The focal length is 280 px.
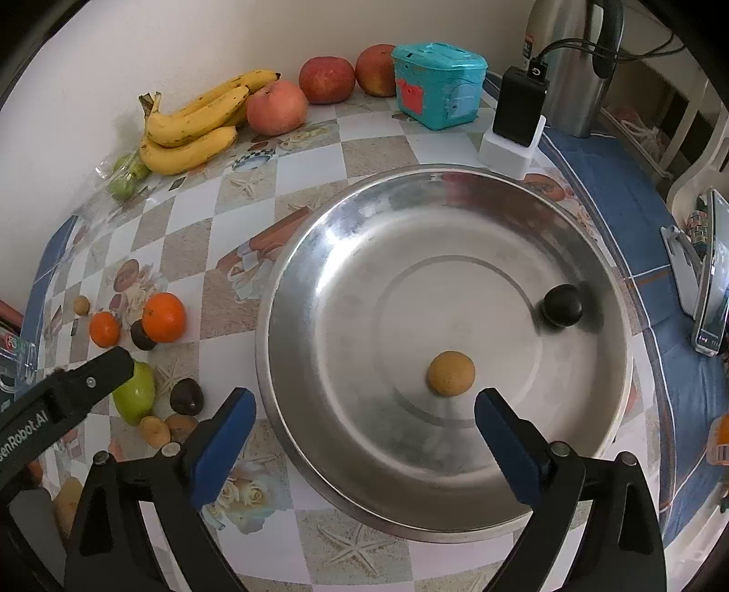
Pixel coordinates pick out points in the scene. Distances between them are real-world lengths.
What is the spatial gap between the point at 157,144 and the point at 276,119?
193 mm

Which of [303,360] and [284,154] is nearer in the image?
[303,360]

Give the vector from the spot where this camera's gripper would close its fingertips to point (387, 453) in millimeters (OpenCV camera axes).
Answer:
(13, 44, 17)

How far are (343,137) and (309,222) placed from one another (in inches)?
5.87

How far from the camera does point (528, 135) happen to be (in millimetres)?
172

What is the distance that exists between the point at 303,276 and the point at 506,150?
0.20 metres

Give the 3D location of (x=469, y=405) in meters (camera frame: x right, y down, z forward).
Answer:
(0.063, 0.055, 0.151)

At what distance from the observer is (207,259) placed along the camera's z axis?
0.21m

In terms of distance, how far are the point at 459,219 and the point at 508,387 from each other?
0.12 meters

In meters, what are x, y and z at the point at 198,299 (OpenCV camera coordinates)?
(-0.135, -0.011, 0.201)

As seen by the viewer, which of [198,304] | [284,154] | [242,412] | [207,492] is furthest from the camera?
[284,154]

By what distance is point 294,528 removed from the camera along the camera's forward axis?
0.439 feet

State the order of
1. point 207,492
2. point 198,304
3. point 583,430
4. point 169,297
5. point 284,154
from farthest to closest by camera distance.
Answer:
point 284,154, point 198,304, point 169,297, point 583,430, point 207,492

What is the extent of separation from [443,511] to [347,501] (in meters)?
0.05

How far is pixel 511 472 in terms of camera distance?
73mm

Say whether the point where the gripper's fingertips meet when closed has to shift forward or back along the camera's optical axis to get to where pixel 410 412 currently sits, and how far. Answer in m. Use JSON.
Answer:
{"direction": "forward", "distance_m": 0.025}

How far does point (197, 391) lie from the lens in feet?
0.53

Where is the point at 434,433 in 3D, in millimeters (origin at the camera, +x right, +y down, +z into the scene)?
(41, 70, 148)

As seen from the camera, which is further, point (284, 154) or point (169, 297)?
point (284, 154)

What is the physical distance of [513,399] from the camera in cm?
14.8

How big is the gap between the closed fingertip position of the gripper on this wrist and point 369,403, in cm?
3.4

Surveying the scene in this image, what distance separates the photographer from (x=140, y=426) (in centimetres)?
14.7

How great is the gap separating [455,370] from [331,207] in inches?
4.93

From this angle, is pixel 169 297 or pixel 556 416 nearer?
pixel 556 416

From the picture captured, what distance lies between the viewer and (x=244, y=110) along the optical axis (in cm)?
26.2

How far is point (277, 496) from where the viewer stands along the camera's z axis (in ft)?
0.47

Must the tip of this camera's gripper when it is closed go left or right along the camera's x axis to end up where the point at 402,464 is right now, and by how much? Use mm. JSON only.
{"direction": "right", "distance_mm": 21}
